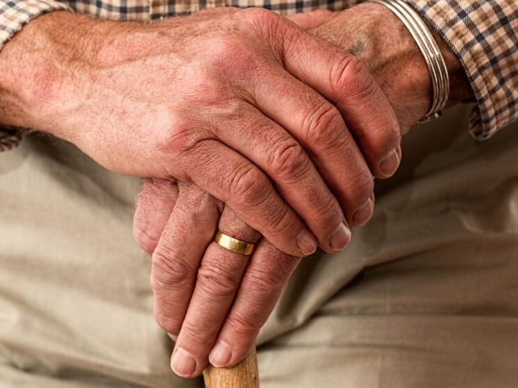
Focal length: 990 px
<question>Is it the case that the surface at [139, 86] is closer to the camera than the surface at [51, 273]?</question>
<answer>Yes.</answer>
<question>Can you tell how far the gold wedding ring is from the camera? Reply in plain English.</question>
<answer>The z-distance from the camera to the gold wedding ring is 54.2 centimeters.</answer>
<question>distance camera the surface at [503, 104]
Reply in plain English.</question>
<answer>In camera coordinates, the surface at [503, 104] has a depth of 57.7 centimeters.</answer>
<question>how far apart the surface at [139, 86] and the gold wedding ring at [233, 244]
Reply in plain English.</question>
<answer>In the real scene, the surface at [139, 86] and the gold wedding ring at [233, 244] are separated by 10.0 centimeters, point to point.</answer>
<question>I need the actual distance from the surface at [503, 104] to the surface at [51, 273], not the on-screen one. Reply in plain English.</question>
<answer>A string stretched from the surface at [503, 104] to the surface at [51, 273] would measure 30.0 centimeters.</answer>
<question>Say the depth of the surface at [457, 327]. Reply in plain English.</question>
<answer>In this image, the depth of the surface at [457, 327] is roughly 61.2 centimeters.</answer>
